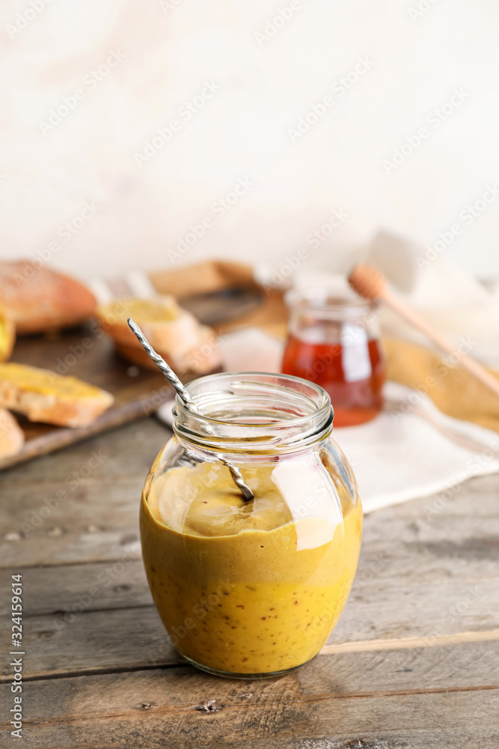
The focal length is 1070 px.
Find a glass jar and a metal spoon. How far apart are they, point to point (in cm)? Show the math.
Glass jar: pixel (254, 543), depth ≈ 36.5 cm
Metal spoon: pixel (185, 400), depth ≈ 38.0 cm
Offset in the image plane ≈ 5.4 cm
Depth offset = 38.0 - 36.5 = 1.5 cm
Total distance = √(offset in the image plane² + depth offset²) = √(5.4² + 1.5²) = 5.6 cm
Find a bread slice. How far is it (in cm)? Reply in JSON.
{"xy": [161, 333], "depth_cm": 66.9}
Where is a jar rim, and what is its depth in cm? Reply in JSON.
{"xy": [259, 397], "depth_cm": 41.7}
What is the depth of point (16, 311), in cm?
72.5
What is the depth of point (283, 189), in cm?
94.8
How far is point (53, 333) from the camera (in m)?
0.748
